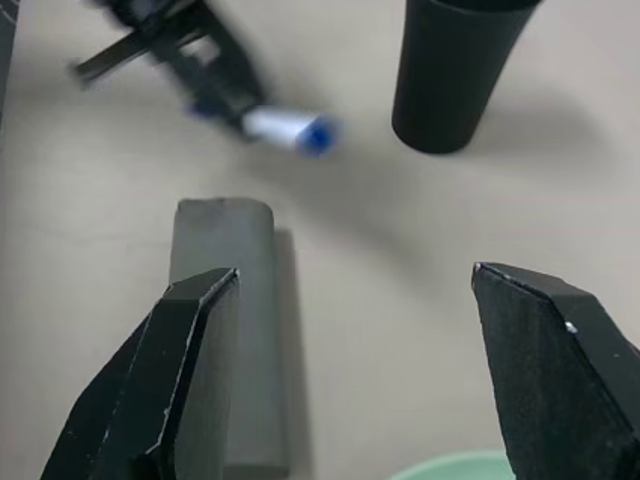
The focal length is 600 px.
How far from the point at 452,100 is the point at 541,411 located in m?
0.298

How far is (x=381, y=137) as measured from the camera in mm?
393

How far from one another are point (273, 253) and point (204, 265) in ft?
0.118

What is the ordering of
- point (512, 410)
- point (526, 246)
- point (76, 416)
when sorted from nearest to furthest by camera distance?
point (76, 416) → point (512, 410) → point (526, 246)

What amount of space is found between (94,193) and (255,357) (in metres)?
0.154

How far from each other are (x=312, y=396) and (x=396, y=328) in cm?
5.8

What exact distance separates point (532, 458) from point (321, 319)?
0.221 metres

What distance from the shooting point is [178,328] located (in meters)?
0.075

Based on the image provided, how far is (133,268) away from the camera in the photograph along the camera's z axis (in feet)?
1.025

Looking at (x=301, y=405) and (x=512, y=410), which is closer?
(x=512, y=410)

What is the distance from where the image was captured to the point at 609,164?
0.393m

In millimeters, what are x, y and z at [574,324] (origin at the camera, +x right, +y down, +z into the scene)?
(31, 10, 75)

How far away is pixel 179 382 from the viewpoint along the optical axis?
6.8 centimetres

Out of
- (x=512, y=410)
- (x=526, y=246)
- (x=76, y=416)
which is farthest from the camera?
(x=526, y=246)

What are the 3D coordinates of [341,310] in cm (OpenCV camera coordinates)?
(1.1, 3.6, 30.6)

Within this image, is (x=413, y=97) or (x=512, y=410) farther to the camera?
(x=413, y=97)

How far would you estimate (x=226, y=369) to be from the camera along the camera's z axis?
90mm

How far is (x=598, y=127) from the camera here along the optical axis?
0.415 m

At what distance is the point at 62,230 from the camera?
32.5 centimetres

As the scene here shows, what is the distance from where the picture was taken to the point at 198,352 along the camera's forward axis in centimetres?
7.2

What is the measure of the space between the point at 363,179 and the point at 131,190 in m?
0.141

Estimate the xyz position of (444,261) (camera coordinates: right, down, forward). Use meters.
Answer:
(0.069, 0.012, 0.336)
